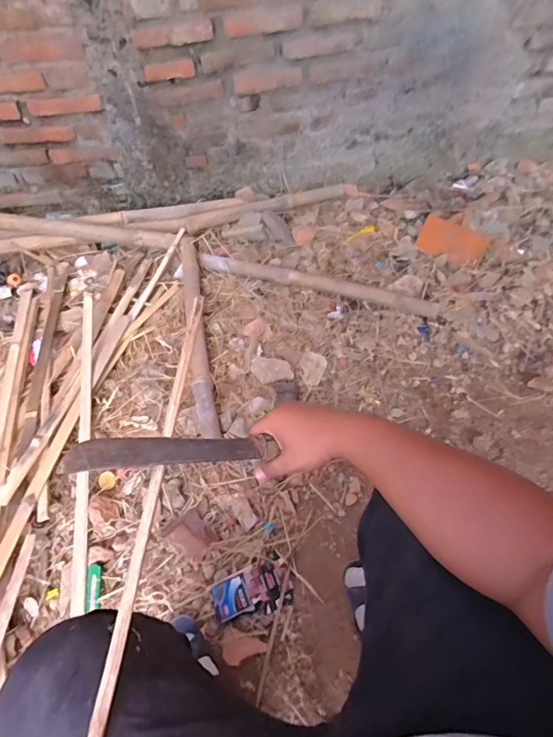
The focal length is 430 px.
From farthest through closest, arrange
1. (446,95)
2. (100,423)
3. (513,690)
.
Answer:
(446,95) > (100,423) > (513,690)

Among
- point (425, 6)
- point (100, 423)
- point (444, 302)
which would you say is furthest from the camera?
point (425, 6)

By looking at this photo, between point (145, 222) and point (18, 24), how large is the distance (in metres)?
0.547

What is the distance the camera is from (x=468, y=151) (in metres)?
1.582

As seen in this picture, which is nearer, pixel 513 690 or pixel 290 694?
pixel 513 690

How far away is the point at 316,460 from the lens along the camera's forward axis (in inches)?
18.77

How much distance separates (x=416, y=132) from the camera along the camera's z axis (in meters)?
1.509

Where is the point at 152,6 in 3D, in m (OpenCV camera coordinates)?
(-0.318, -0.930, 1.115)

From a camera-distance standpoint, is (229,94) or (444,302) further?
(229,94)

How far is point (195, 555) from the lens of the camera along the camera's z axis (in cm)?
82.7

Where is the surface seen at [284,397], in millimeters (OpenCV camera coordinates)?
(18, 69, 1010)

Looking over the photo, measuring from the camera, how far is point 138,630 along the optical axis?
1.414 feet

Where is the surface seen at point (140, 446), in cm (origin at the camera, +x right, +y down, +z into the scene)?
(-14.3, 8.2, 45.6)

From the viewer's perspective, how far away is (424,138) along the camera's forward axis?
1.530m

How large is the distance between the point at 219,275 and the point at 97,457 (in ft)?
2.862

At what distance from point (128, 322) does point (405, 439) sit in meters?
0.909

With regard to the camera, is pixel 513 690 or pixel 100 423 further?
pixel 100 423

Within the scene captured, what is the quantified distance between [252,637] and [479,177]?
1.659 meters

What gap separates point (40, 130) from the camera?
127.7 centimetres

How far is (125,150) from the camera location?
1.333 m

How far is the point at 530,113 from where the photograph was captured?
160.0 centimetres

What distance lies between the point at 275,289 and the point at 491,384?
61.6cm

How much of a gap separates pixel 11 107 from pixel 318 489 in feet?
4.381
